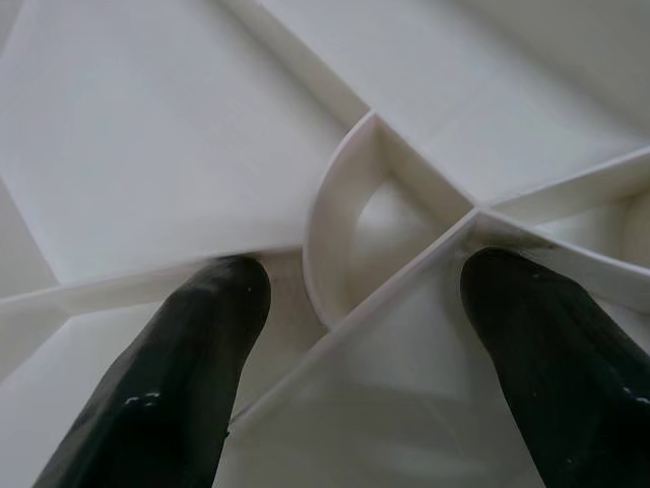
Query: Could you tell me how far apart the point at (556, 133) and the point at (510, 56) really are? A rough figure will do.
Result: 3 cm.
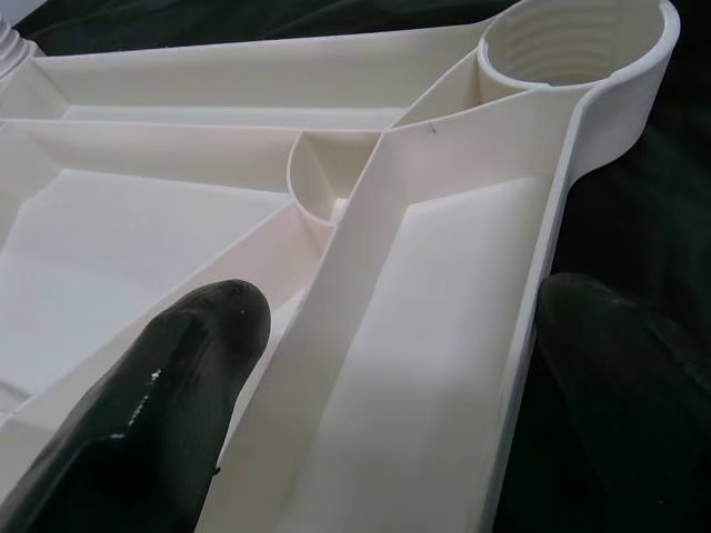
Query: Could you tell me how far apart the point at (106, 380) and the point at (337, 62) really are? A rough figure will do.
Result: 19 cm.
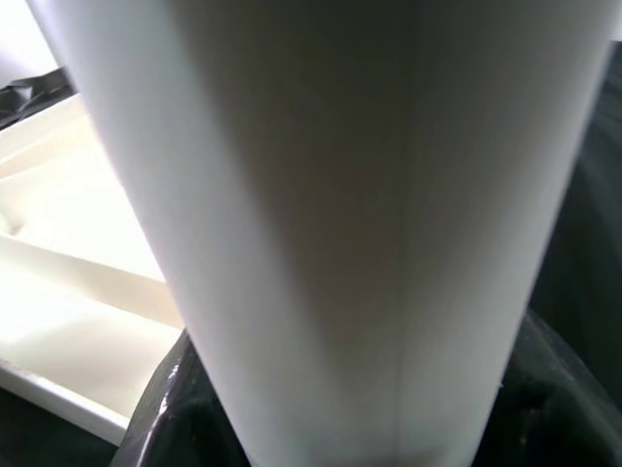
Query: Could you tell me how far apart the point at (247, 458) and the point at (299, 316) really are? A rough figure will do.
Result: 3 cm.
